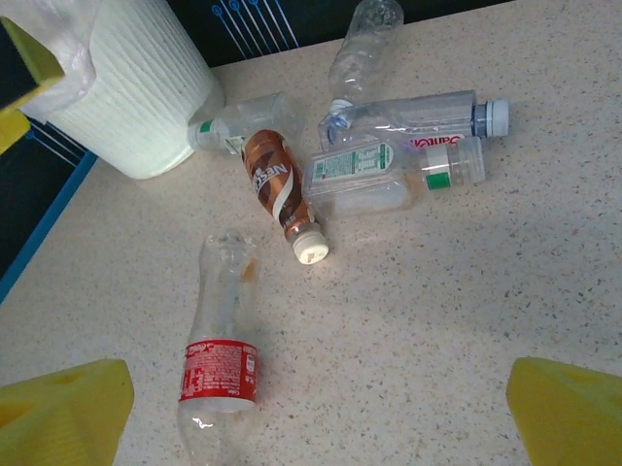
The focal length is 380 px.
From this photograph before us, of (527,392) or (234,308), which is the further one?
(234,308)

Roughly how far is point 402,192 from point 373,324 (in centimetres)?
12.0

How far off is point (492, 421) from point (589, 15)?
420 mm

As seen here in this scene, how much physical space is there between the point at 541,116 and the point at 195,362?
38.2 centimetres

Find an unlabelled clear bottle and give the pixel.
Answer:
[362,35]

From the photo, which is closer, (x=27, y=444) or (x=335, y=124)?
(x=27, y=444)

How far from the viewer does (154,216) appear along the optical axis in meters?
0.540

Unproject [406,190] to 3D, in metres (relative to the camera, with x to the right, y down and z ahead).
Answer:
(0.085, -0.042, 0.344)

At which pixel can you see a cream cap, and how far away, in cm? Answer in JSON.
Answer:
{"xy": [311, 248], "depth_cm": 35.9}

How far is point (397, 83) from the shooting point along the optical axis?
1.532 feet

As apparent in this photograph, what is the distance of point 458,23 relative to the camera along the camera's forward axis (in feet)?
1.564

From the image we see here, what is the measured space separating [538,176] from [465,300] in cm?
13.1

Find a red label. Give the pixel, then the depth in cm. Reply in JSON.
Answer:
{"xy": [219, 359], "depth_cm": 30.3}

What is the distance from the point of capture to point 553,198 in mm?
314

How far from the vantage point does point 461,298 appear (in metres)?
0.305

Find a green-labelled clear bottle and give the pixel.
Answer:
[389,170]

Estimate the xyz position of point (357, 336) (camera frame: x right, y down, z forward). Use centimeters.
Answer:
(3.8, 8.5, 32.5)

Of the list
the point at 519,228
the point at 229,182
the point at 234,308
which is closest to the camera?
the point at 519,228

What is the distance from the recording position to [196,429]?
33.4 cm

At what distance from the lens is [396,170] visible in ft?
1.082

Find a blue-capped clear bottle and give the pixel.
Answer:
(418, 116)

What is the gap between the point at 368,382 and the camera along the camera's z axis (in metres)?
0.301
